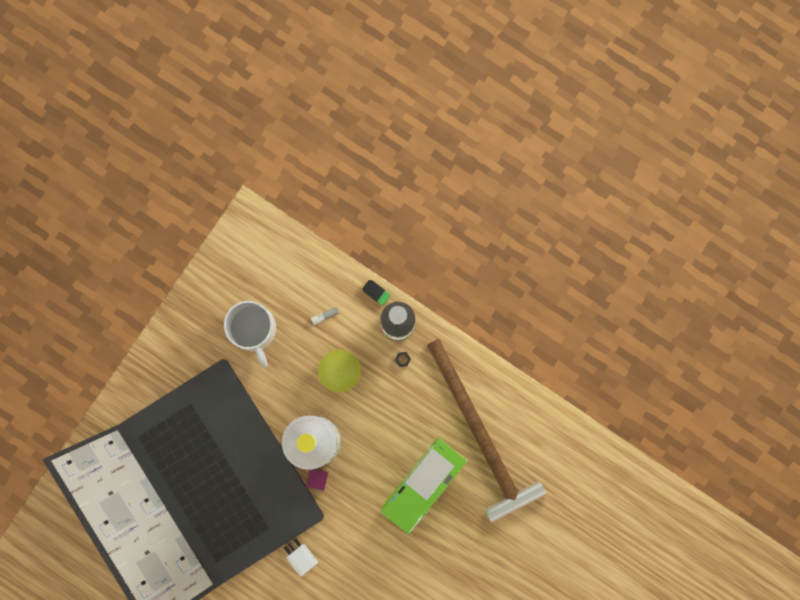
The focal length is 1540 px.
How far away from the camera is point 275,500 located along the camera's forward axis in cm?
273.2

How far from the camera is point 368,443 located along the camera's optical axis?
108.35 inches

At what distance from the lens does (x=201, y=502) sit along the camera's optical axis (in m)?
2.730

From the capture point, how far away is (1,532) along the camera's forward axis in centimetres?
344.4

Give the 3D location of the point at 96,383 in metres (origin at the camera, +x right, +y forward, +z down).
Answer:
(-0.685, 3.472, 0.189)

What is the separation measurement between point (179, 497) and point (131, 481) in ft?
0.310

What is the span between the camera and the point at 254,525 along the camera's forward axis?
272.8 centimetres

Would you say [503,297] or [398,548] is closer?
[398,548]

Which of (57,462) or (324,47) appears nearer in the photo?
(57,462)

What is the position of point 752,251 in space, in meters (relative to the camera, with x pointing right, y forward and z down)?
(0.802, 3.498, -0.110)

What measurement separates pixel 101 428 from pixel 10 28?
1.217 m

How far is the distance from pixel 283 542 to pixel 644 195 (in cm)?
128.2

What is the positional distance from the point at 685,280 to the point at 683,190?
206 millimetres

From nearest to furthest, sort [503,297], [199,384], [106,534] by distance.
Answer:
[106,534]
[199,384]
[503,297]

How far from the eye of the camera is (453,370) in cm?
274.1

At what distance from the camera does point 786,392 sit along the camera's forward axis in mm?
3471

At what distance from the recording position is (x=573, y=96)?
352.7 cm
